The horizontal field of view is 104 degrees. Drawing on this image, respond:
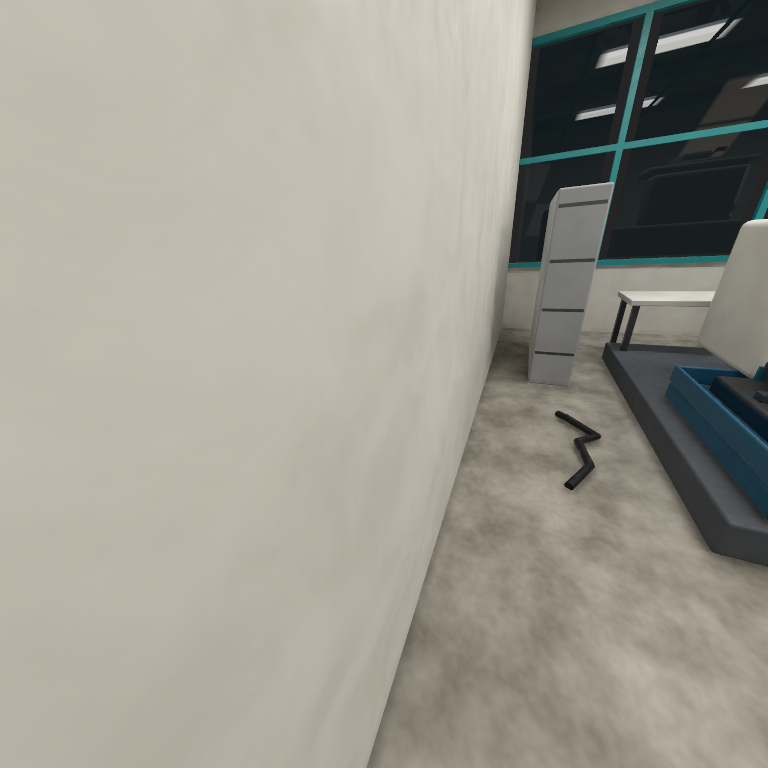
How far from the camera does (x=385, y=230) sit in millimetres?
622

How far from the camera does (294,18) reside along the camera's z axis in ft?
1.123

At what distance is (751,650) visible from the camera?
3.809 feet

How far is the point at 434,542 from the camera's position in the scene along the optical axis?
5.338ft

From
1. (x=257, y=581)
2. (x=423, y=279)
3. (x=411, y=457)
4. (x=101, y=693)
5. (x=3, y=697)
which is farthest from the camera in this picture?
(x=411, y=457)

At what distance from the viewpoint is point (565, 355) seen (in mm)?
3076

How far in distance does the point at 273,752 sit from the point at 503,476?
1.894m

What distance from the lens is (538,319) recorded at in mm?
3045

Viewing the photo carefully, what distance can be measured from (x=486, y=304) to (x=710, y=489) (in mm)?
1818

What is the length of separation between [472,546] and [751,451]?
151.1 cm

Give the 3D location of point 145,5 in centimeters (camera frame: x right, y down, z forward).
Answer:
(-17.5, -27.7, 21.8)

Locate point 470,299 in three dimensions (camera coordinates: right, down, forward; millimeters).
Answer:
(510, -498, 1755)

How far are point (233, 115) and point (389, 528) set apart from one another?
0.925 meters

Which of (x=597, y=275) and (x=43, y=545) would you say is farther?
(x=597, y=275)

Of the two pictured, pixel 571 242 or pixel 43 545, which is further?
pixel 571 242

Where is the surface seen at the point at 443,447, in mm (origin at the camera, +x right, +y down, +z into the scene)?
(306, 326, 1531)

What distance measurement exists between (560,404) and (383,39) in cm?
302.9

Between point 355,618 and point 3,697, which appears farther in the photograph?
point 355,618

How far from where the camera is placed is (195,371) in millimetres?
286

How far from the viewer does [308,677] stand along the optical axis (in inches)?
21.75

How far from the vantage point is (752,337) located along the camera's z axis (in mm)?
2110

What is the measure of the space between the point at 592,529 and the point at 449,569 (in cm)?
85.8

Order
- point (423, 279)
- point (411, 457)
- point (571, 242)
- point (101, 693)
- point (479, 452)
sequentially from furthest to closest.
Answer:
point (571, 242) > point (479, 452) > point (411, 457) > point (423, 279) > point (101, 693)
